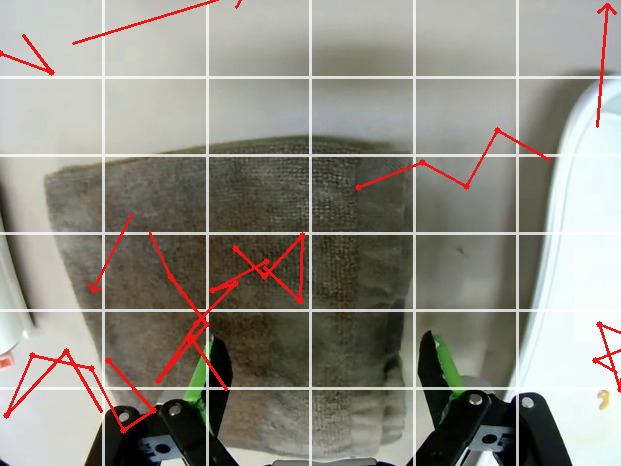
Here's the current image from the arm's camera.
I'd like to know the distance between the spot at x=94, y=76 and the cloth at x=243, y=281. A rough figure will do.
around 0.12 m
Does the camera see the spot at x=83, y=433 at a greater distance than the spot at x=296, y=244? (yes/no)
yes
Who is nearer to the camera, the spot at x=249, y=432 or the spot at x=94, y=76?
the spot at x=94, y=76
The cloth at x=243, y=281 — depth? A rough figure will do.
around 0.14 m
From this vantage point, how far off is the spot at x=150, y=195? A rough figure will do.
around 0.13 m
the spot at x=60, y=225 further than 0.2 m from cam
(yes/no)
no
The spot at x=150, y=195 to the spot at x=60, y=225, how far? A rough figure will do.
around 0.06 m
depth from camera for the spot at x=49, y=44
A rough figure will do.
around 0.12 m
